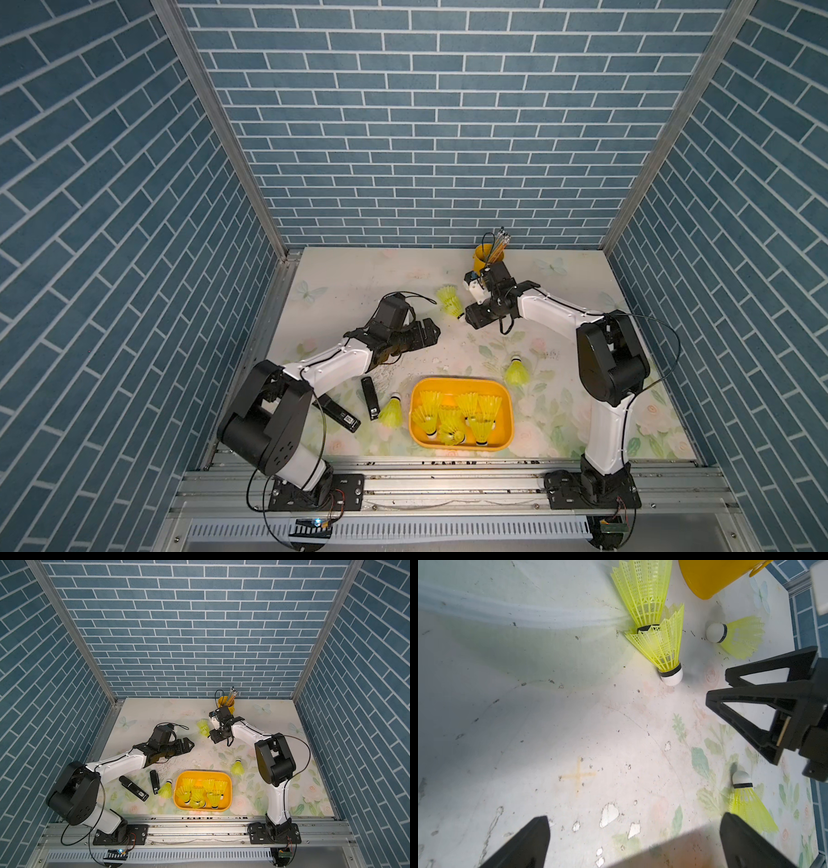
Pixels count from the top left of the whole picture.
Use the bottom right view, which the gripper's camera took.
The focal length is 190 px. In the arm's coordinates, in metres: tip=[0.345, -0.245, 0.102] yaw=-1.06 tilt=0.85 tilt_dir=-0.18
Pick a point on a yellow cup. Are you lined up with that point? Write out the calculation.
Yellow cup: pixel (721, 563)
Going straight down, the gripper lands at: (575, 785)
Gap right in the image ≈ 0.161 m
Gap up in the image ≈ 0.251 m
Image right, in the arm's axes = (cos(yaw), sin(yaw)) = (cos(-1.06), sin(-1.06)) = (0.489, -0.872)
Image up, in the arm's axes = (-sin(yaw), cos(yaw)) = (0.872, 0.489)
Move = gap right * image right + gap up * image up = 0.161 * (0.489, -0.872) + 0.251 * (0.872, 0.489) = (0.298, -0.018) m
Goal = tip + move = (0.345, -0.245) + (0.298, -0.018) = (0.643, -0.263) m
Distance to move = sqrt(0.298^2 + (-0.018)^2) = 0.299 m
Lined up (within 0.02 m)? 0.299 >= 0.02, so no
